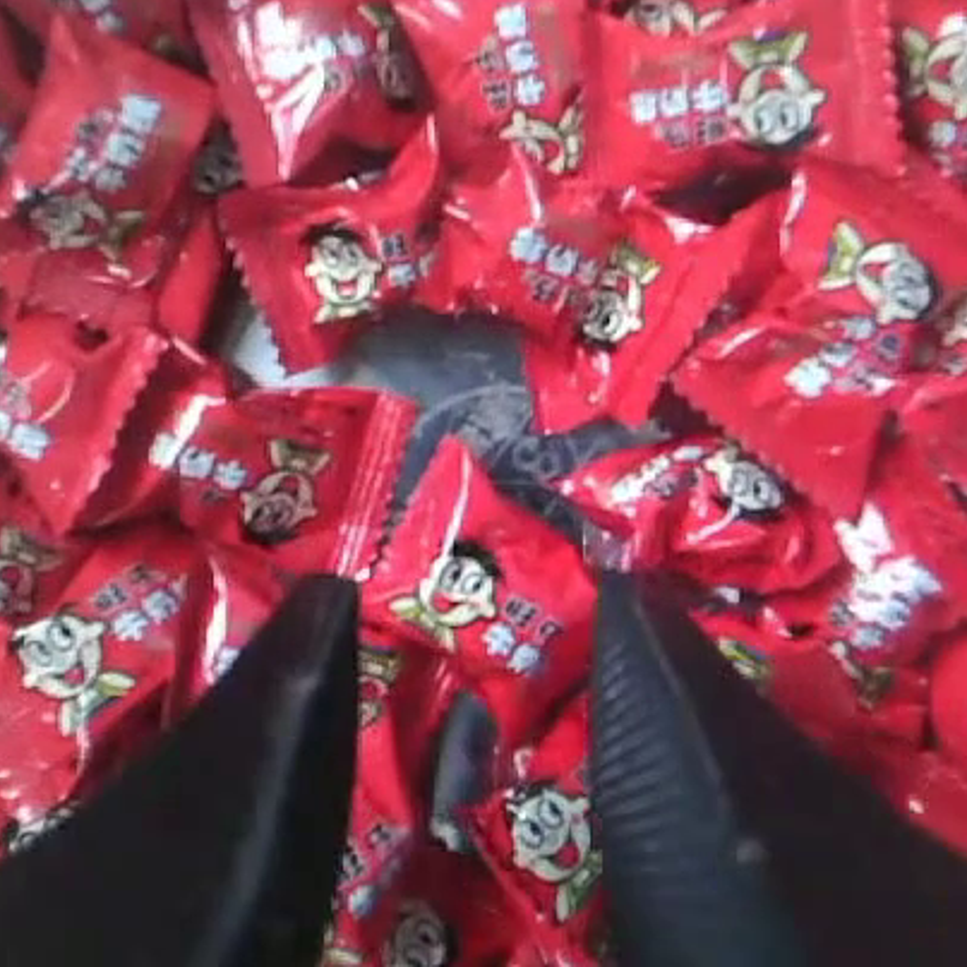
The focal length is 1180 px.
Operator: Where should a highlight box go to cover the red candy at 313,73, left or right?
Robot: left
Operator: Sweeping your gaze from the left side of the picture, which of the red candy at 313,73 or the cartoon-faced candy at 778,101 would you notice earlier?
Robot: the red candy
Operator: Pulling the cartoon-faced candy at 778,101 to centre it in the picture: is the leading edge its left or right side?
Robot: left
